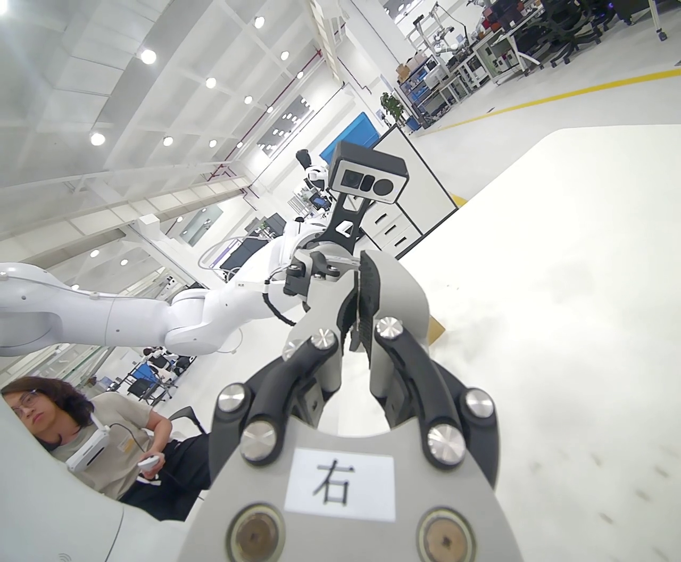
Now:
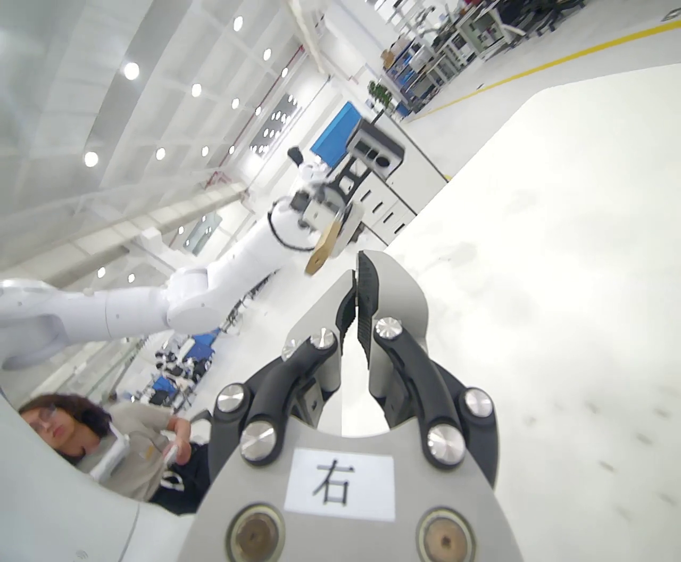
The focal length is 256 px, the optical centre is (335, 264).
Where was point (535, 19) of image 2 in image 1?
[550, 50]
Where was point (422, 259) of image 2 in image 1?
[426, 284]
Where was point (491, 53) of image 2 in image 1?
[504, 78]
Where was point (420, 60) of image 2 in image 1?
[434, 77]
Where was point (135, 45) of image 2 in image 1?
[155, 32]
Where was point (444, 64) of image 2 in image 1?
[457, 84]
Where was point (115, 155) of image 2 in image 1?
[122, 138]
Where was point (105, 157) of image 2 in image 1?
[112, 138]
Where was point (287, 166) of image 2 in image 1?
[293, 166]
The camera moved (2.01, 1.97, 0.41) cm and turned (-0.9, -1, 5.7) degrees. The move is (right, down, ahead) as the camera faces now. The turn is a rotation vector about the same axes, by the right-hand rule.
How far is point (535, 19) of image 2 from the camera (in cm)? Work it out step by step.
Same point in image 1: (550, 50)
Lens distortion: too large to triangulate
Depth by eye ~ 265.3 cm
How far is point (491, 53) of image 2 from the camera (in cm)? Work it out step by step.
Same point in image 1: (504, 78)
Lens distortion: too large to triangulate
Depth by eye ~ 368.1 cm
